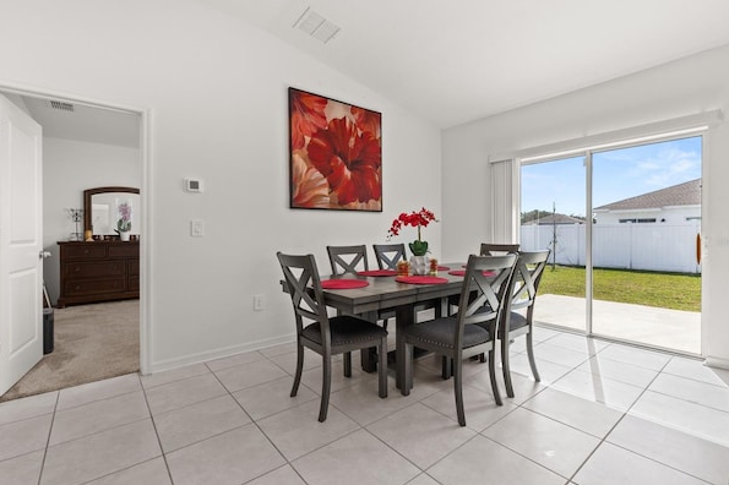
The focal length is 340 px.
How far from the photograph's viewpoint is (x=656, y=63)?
2935mm

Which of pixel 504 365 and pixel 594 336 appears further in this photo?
pixel 594 336

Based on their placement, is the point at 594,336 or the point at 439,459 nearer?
the point at 439,459

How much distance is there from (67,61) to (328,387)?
281 centimetres

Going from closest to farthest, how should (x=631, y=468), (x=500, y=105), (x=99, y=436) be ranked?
(x=631, y=468) → (x=99, y=436) → (x=500, y=105)

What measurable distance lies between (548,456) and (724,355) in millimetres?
2269

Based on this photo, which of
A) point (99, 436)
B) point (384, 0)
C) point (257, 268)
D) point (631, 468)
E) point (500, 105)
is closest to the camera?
point (631, 468)

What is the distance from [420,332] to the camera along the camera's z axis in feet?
7.16

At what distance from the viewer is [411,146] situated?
15.0 ft

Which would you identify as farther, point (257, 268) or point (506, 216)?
point (506, 216)

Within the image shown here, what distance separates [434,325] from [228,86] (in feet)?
8.81

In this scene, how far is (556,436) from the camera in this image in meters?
1.77

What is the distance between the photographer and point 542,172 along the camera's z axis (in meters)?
4.00

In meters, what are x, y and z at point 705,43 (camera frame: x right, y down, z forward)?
(2.71, -1.58, 2.66)

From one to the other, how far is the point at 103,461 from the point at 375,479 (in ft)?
4.30

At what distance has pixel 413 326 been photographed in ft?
7.50

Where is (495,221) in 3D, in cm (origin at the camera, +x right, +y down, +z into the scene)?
(166, -27, 425)

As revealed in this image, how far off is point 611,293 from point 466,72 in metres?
2.82

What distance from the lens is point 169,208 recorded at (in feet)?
9.07

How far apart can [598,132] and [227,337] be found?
13.3 ft

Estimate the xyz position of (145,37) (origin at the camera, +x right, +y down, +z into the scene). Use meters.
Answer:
(-1.70, -1.59, 2.64)

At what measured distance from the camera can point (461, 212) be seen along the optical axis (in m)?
4.67

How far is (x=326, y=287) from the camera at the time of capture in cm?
217
